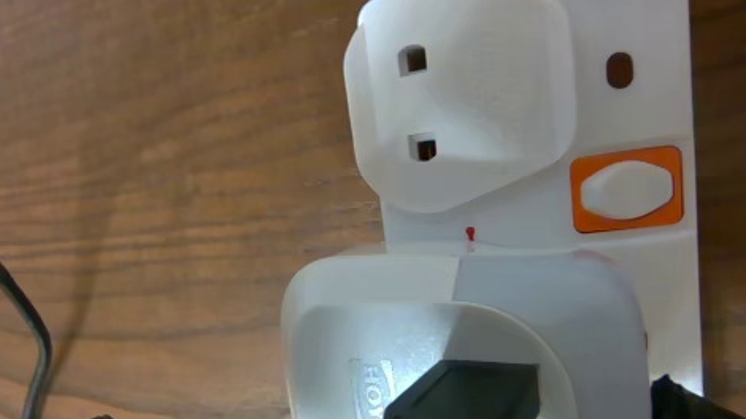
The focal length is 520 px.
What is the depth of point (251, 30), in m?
0.156
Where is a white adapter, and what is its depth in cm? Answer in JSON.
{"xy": [518, 69], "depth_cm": 10.0}
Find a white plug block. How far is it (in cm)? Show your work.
Location: (457, 61)
Edges: (349, 109), (571, 81)
Span in pixels = sqrt((571 - 349)^2 + (109 - 81)^2) = 224 px
Physical span ≈ 4.6 cm
Depth = focal length * physical span / span in pixels = 520 * 4.6 / 224 = 10.7 cm
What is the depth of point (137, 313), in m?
0.198
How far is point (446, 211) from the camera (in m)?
0.113
